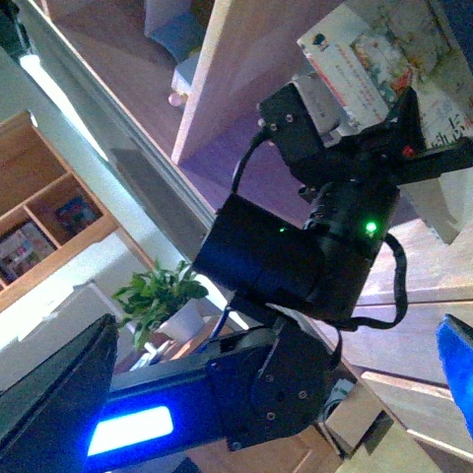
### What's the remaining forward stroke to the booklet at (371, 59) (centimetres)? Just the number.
27.2

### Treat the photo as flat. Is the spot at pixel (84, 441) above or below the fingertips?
below

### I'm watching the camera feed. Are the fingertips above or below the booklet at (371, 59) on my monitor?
below

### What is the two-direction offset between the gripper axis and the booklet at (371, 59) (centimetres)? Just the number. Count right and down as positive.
[9.5, -3.9]

